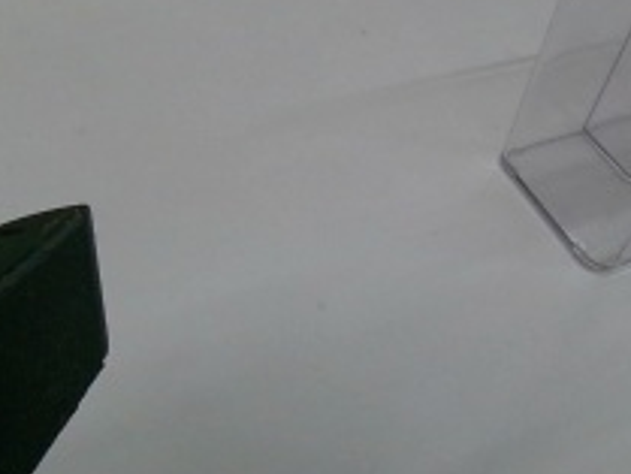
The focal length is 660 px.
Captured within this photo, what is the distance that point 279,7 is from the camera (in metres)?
0.29

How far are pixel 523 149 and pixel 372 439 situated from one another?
115 millimetres

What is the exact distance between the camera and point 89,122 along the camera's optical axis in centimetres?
23.4

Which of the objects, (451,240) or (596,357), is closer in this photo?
(596,357)

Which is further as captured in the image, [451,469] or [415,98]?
[415,98]

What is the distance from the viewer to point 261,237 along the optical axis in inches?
8.14

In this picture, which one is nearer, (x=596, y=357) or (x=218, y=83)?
(x=596, y=357)

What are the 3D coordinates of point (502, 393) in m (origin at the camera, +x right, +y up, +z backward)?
(0.052, -0.043, -0.177)

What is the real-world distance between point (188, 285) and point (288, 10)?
146 millimetres

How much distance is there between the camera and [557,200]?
0.22m

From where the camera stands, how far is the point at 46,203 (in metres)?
0.21

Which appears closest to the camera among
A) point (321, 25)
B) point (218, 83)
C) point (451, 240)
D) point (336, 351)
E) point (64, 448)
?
point (64, 448)

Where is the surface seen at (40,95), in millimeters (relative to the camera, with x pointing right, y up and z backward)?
(-96, 50, -241)

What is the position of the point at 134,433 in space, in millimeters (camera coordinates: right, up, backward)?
(-44, -48, -166)

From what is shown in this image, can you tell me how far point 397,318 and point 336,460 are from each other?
4.5 centimetres

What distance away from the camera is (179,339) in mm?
183

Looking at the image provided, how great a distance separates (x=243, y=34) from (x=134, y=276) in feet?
0.41

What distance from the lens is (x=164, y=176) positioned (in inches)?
8.66

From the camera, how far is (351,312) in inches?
7.52

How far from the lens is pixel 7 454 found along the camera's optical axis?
0.07 metres

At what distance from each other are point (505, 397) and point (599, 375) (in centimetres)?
3.0

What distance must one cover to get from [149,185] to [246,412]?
8.5 centimetres

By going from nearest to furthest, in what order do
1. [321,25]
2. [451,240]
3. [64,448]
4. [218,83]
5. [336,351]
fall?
[64,448]
[336,351]
[451,240]
[218,83]
[321,25]
